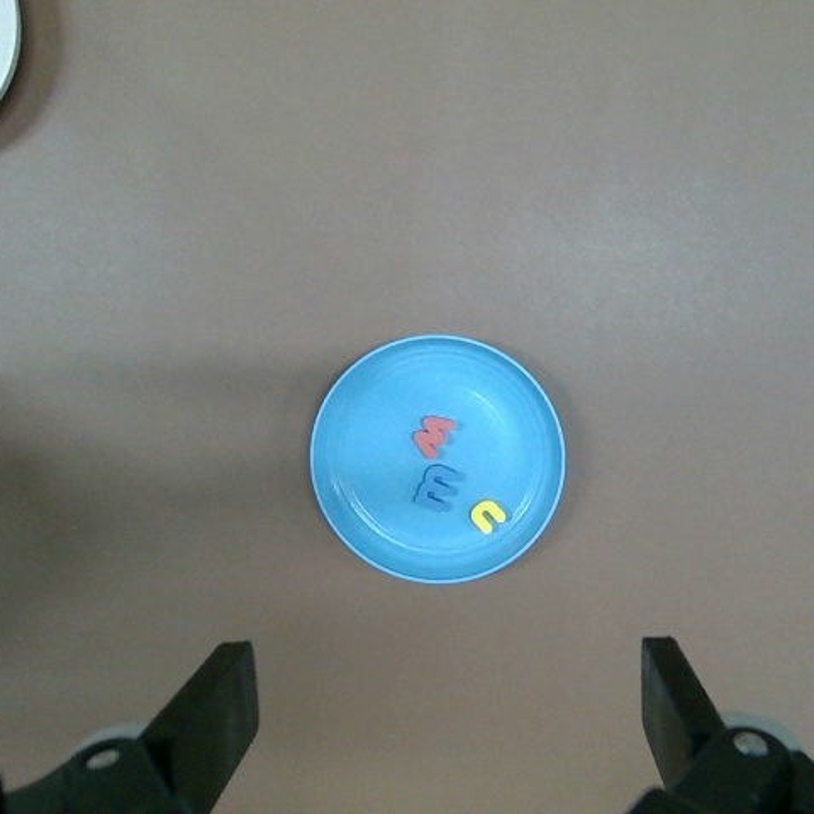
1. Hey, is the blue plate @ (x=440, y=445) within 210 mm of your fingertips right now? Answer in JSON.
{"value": false}
